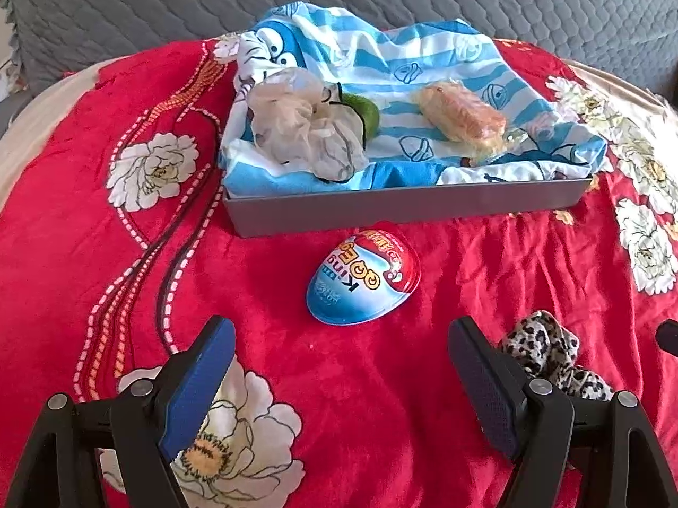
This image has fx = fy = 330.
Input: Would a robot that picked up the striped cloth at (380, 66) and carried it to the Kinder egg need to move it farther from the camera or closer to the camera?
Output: closer
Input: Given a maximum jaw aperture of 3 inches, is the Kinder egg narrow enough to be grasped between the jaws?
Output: yes
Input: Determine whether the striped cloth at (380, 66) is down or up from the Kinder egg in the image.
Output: up
